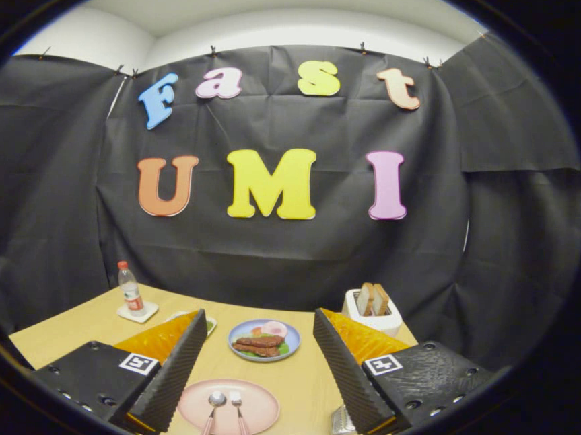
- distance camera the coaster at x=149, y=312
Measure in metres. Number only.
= 0.525
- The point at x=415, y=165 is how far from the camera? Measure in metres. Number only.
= 0.781
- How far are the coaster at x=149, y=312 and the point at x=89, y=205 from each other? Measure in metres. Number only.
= 0.714
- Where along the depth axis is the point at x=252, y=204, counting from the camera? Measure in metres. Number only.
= 0.826
